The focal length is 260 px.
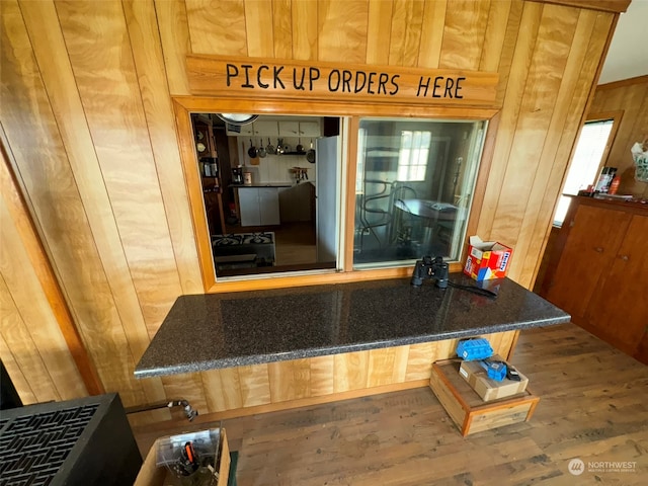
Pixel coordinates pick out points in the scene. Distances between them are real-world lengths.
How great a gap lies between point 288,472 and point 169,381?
2.60 ft

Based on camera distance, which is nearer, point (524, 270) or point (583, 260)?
point (524, 270)

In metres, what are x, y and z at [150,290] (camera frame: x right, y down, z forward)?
(-0.81, 0.22, 1.21)

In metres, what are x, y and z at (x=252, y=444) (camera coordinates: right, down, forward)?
(-0.40, 1.14, 1.46)

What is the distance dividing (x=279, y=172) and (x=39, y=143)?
16.0 feet

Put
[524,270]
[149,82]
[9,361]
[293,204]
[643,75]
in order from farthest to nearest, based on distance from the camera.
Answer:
1. [293,204]
2. [643,75]
3. [524,270]
4. [9,361]
5. [149,82]

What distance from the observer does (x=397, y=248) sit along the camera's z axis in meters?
1.61

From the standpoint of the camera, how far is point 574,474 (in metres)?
1.31

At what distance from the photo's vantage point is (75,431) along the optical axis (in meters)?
0.78

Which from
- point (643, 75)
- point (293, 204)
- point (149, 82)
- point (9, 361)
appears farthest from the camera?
point (293, 204)

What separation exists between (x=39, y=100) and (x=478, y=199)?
1875mm

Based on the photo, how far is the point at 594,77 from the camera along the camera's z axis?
1.23m

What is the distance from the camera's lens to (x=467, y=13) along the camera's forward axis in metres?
1.05

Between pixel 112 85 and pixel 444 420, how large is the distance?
7.62 feet

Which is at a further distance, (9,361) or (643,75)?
(643,75)

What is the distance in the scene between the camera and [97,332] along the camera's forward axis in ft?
4.06

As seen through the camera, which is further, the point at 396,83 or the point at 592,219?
the point at 592,219

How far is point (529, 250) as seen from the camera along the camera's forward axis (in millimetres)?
1543

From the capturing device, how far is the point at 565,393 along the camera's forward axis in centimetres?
177

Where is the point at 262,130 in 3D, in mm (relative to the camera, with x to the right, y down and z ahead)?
(-1207, -2224, 5105)

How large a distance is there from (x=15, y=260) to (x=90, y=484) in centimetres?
90

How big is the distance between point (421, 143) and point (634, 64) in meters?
2.09

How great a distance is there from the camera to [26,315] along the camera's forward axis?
3.70 ft
